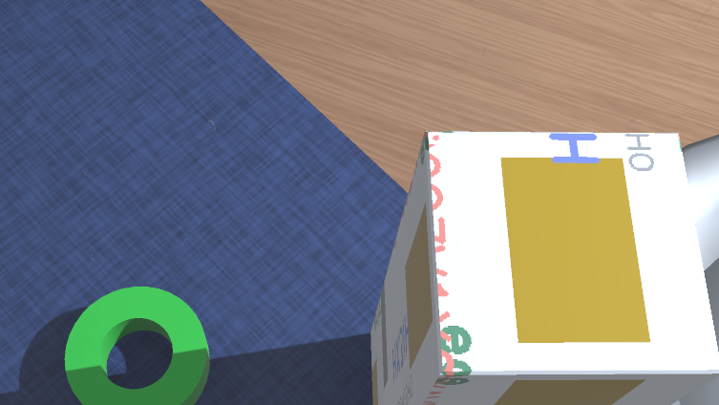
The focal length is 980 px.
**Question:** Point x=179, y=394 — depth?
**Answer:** 42 centimeters

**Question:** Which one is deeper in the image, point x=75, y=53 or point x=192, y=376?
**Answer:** point x=75, y=53

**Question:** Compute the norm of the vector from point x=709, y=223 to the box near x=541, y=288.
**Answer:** 26 centimeters

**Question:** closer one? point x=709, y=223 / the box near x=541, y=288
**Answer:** the box near x=541, y=288

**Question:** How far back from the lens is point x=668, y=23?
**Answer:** 54 centimeters

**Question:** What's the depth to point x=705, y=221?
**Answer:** 48 centimeters

